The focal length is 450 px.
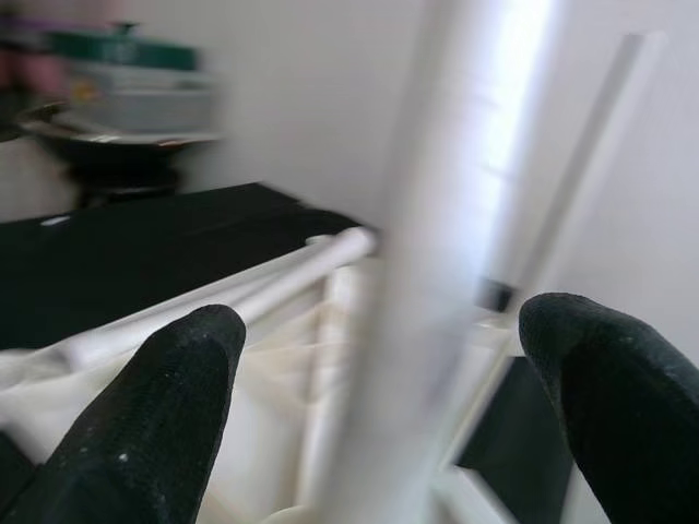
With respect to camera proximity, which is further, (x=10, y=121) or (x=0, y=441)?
(x=10, y=121)

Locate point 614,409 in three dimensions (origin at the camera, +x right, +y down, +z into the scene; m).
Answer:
(0.042, 0.024, 0.070)

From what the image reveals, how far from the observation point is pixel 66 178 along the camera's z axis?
0.87m

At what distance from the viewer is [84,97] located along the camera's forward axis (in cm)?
85.0

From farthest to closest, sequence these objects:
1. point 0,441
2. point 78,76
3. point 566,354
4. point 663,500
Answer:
point 78,76, point 0,441, point 566,354, point 663,500

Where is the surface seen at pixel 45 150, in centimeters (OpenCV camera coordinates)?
(-57.7, -20.9, 82.7)

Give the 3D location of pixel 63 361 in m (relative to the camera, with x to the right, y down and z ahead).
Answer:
(-0.238, 0.083, 0.363)

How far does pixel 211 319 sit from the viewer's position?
0.291 feet

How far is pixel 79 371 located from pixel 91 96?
69.1cm

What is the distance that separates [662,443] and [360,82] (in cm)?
86.2

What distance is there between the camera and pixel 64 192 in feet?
2.98

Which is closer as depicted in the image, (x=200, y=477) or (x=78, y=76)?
(x=200, y=477)

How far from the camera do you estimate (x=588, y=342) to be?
0.08 m

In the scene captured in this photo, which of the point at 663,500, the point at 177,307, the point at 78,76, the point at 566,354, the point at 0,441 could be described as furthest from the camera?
the point at 78,76

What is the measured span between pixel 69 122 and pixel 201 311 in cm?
98.7

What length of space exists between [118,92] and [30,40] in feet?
0.75

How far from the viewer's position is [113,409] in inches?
2.45

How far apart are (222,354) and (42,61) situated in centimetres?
107.9

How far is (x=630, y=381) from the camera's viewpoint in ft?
0.22

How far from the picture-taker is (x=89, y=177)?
88.2cm

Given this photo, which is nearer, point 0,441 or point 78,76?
point 0,441

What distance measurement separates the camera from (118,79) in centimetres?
83.0
